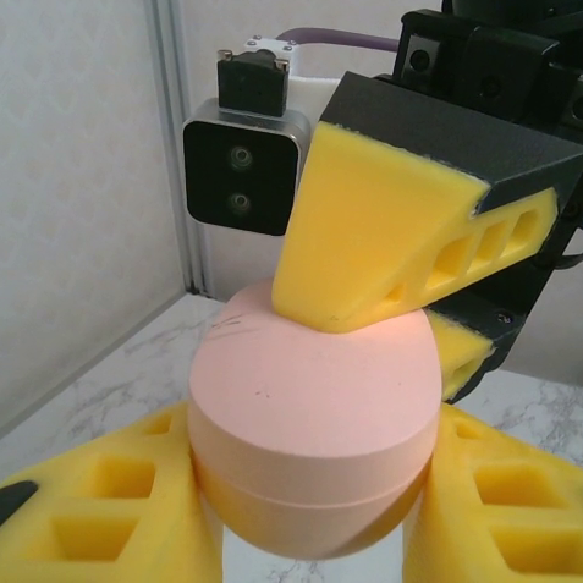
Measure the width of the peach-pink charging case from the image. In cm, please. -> 3.5 centimetres
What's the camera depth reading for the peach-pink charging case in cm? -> 6.3 centimetres
